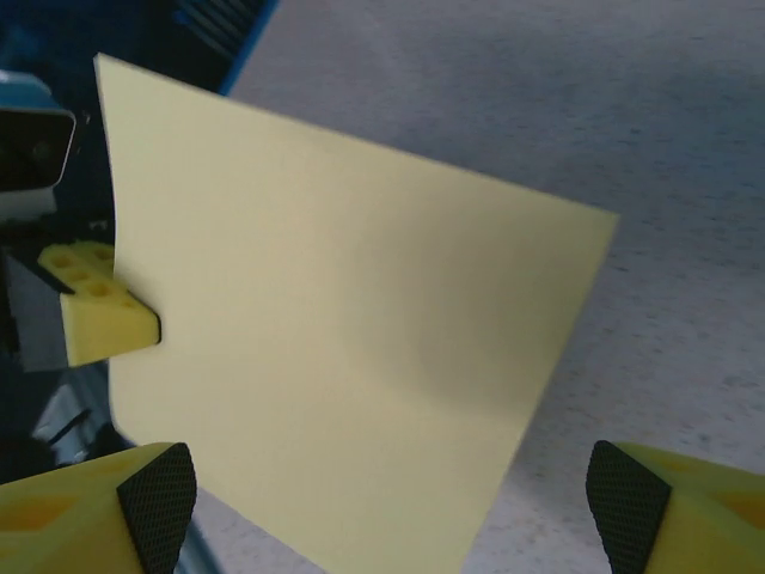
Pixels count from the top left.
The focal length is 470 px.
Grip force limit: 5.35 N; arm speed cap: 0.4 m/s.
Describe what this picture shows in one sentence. A pale yellow sheet is held by a yellow gripper at the left above a speckled grey surface, with two more yellow fingertips with dark pads at the bottom corners.
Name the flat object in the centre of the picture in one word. Sheet
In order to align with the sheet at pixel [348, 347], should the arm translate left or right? left
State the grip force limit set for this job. 5.35 N
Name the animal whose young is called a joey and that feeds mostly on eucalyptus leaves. The koala
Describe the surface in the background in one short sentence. It is a greyish surface with a speckled, mottled look.
